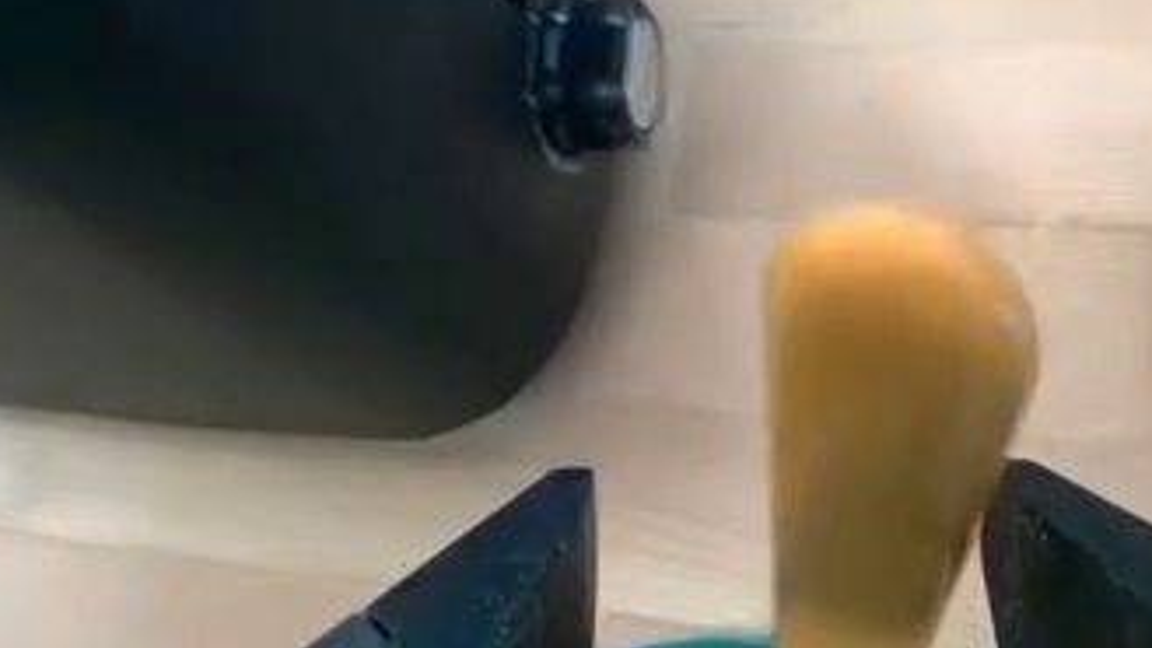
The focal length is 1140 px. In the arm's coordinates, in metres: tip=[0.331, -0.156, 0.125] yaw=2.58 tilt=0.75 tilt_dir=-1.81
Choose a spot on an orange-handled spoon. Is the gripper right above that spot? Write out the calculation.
Orange-handled spoon: pixel (880, 488)
Spot straight below the gripper: (793, 521)
Error right in the image ≈ 0.010 m
Error up in the image ≈ -0.001 m
Image right, in the arm's axes = (cos(yaw), sin(yaw)) = (cos(2.58), sin(2.58)) = (-0.846, 0.533)
Image up, in the arm's axes = (-sin(yaw), cos(yaw)) = (-0.533, -0.846)
Move = error right × image right + error up × image up = 0.010 × (-0.846, 0.533) + (-0.001) × (-0.533, -0.846) = (-0.008, 0.006) m
Target = tip + move = (0.331, -0.156) + (-0.008, 0.006) = (0.323, -0.150) m
Distance to move = √((-0.008)² + 0.006²) = 0.010 m
Lined up (within 0.02 m)? 0.010 < 0.02, so yes
